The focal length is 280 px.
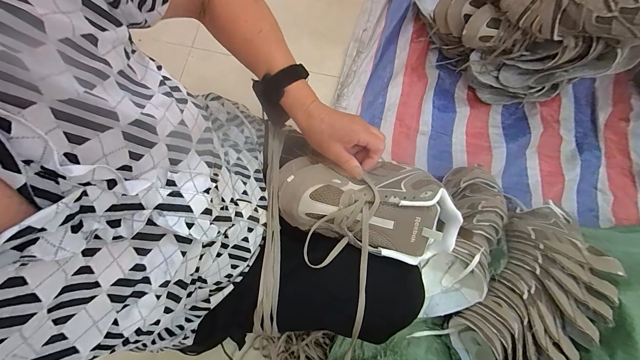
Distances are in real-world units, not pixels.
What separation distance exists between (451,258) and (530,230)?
196 millimetres

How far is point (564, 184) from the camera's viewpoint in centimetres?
84.0

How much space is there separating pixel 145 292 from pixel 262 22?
1.010 feet

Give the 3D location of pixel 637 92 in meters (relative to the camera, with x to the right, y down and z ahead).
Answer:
(1.042, -0.286, 0.908)

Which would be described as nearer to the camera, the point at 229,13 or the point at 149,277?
the point at 149,277

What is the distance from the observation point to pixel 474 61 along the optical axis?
81.5 centimetres

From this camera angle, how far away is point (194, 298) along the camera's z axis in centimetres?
33.4

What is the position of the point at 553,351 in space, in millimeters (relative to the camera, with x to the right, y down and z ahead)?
(493, 364, 586)

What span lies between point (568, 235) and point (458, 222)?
18.61 inches

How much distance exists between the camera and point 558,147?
0.868 m

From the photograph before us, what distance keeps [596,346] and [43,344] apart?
930 millimetres

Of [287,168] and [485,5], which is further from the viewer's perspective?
[485,5]

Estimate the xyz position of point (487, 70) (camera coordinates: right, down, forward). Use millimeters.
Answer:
(501, -328, 829)

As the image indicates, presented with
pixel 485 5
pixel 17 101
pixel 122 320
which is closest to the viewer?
pixel 17 101

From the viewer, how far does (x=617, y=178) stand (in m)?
0.858

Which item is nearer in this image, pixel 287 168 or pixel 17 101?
pixel 17 101

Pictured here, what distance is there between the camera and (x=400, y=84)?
2.821ft

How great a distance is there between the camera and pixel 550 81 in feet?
2.493

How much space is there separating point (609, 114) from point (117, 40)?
1.293 meters

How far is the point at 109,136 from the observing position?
0.197 metres

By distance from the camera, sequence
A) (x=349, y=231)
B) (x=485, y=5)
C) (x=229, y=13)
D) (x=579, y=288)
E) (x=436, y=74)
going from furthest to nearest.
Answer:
1. (x=436, y=74)
2. (x=485, y=5)
3. (x=579, y=288)
4. (x=349, y=231)
5. (x=229, y=13)

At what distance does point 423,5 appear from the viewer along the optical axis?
0.920m

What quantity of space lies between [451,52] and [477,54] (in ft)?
0.283
